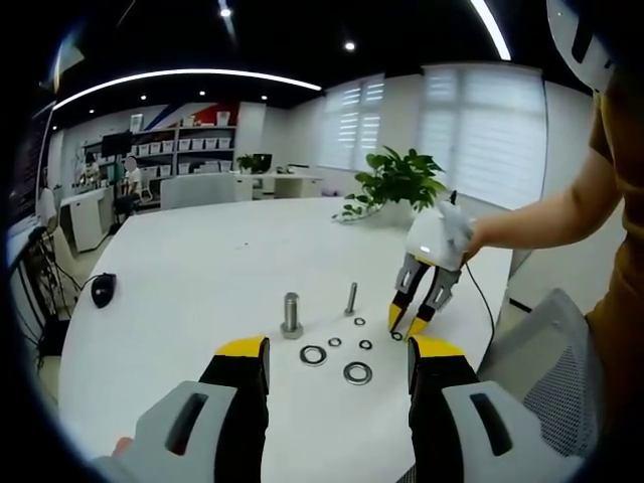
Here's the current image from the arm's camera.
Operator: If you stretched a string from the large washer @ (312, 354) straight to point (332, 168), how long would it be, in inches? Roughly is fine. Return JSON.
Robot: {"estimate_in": 142}
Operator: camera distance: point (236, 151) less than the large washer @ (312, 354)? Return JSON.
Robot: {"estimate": false}
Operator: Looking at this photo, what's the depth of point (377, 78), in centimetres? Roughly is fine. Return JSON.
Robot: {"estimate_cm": 256}
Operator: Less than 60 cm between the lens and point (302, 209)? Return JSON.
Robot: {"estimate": false}
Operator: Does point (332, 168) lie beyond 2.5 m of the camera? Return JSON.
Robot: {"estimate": true}
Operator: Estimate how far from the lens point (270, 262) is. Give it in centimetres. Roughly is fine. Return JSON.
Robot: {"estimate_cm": 49}
